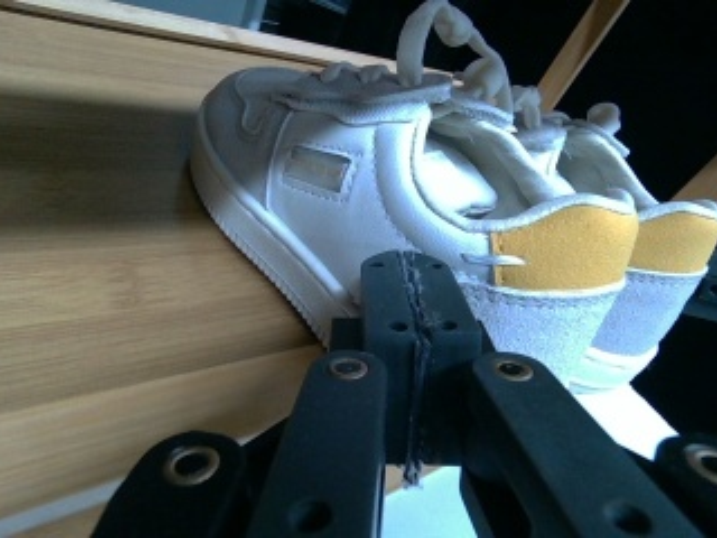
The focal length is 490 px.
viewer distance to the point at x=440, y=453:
3.2in
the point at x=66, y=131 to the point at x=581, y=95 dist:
48.0in
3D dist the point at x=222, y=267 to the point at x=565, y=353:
4.1in
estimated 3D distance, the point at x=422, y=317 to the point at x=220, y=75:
8.0in
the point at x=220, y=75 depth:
9.4in
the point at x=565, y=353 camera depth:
5.3in
